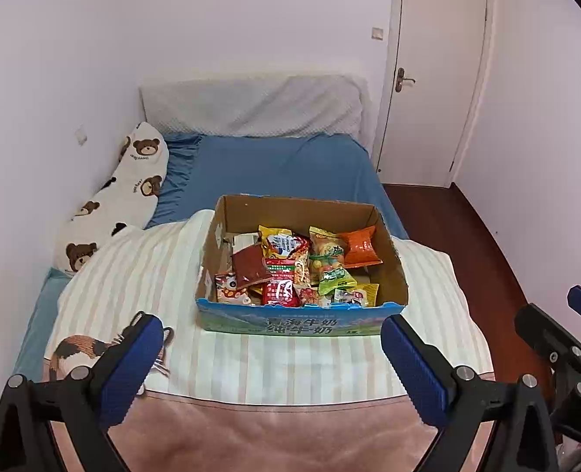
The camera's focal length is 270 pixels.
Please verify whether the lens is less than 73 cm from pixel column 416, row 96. No
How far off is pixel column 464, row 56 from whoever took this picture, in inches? 55
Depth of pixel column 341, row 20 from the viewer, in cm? 131
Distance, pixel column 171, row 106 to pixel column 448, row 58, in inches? 83
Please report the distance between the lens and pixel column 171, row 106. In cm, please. 160
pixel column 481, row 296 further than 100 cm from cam Yes
